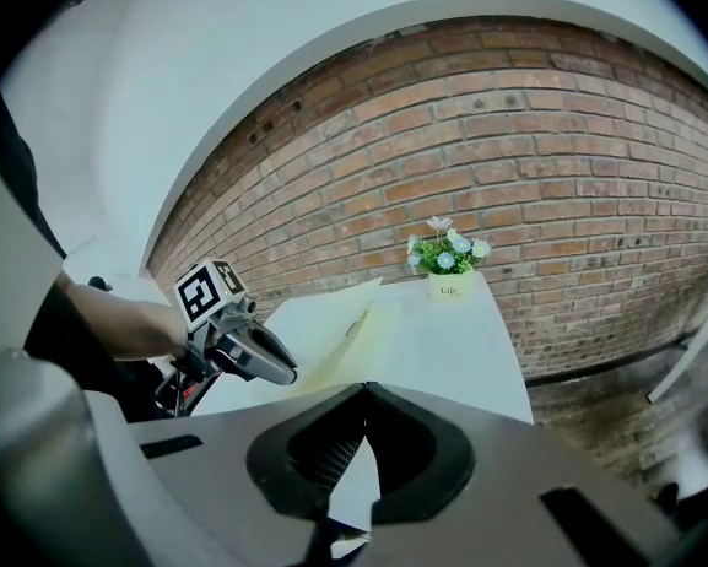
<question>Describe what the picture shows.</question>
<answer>A gripper's wide-angle view shows a white table against a brick wall, with a pot of flowers and a pale yellow sheet-like item on it, and a person's arm with a second gripper at the left.</answer>
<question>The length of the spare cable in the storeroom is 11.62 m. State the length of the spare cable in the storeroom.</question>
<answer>The spare cable in the storeroom is 11.62 m long.</answer>
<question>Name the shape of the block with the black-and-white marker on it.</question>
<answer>A cube</answer>
<question>Which object, pixel [366, 263] or the spot at pixel [340, 324], has more distance to the camera?</question>
<answer>I think pixel [366, 263].</answer>
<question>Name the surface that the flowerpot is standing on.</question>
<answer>A white tabletop</answer>
<question>I want to know how far pixel [450, 393] is from the camera. Roughly is fine.</question>
<answer>I'd estimate 254 mm.</answer>
